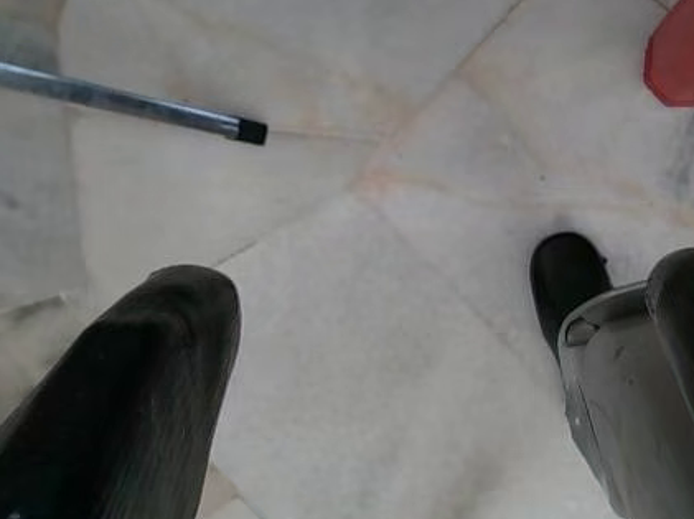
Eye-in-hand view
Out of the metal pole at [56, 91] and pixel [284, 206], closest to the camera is the metal pole at [56, 91].
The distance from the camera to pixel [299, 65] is 0.660 m.
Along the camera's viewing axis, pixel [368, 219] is 0.655 m out.
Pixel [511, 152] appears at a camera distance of 0.619 m.
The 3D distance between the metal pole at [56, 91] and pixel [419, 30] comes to 0.320 m.
